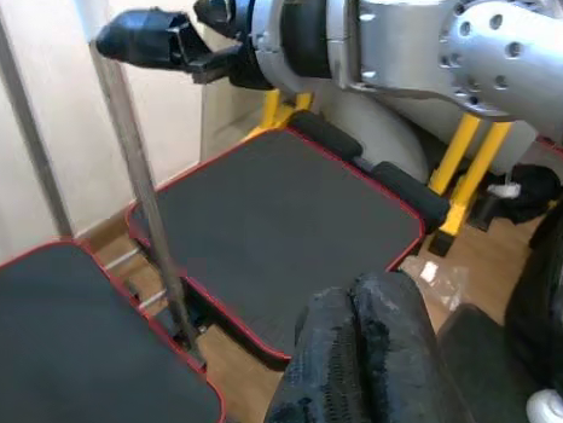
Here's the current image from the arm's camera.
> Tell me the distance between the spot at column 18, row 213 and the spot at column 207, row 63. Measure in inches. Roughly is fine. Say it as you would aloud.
twenty-seven inches
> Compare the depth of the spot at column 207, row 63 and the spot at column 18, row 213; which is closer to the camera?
the spot at column 207, row 63
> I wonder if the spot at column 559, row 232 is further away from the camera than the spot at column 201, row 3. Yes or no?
yes
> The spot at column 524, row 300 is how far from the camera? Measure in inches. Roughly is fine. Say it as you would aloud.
thirty-eight inches
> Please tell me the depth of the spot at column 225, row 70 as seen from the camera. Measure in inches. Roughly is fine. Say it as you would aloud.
twelve inches
